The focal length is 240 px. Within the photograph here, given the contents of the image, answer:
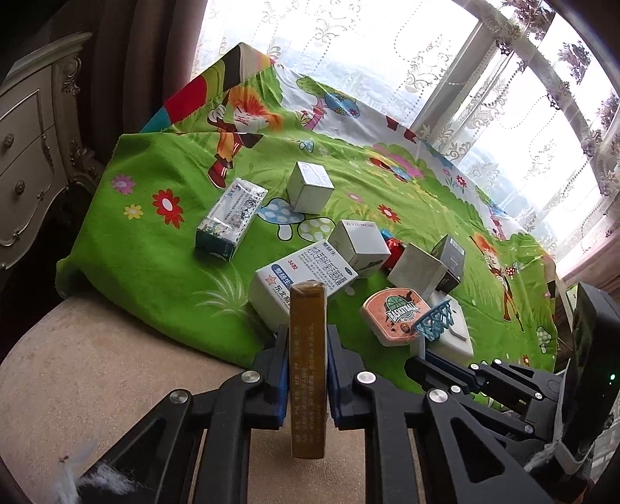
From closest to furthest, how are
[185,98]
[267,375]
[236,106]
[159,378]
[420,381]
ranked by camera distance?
1. [267,375]
2. [159,378]
3. [420,381]
4. [185,98]
5. [236,106]

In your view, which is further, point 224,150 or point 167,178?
point 224,150

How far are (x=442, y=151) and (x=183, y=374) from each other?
0.76 metres

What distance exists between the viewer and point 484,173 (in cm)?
54.9

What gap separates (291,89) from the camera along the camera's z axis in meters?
0.43

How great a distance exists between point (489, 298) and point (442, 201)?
10.29 inches

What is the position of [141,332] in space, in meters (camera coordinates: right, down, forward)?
(-0.109, 0.042, 0.127)

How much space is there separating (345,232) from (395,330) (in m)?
0.09

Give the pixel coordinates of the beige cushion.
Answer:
(97,368)

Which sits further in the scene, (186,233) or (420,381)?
(186,233)

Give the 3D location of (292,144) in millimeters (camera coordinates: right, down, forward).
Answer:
(-19, -186, 326)

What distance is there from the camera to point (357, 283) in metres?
0.23

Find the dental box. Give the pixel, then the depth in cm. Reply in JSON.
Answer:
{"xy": [308, 372], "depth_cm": 8.3}

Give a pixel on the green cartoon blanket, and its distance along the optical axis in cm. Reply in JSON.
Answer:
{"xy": [155, 271], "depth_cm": 14.1}

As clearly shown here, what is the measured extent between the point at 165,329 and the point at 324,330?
0.362 ft

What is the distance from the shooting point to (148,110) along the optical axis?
1.163 ft

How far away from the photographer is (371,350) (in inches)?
7.50

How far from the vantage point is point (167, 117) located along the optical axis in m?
0.20

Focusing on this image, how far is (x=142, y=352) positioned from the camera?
11.5cm

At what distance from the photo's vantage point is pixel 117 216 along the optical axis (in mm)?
136
